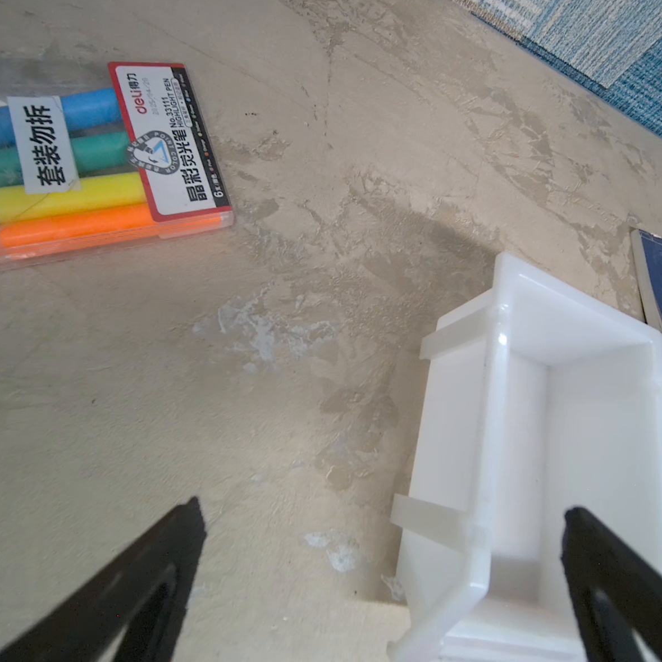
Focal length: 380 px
TCP correction for the highlighter pack	6.1 inches to the left, 2.6 inches up
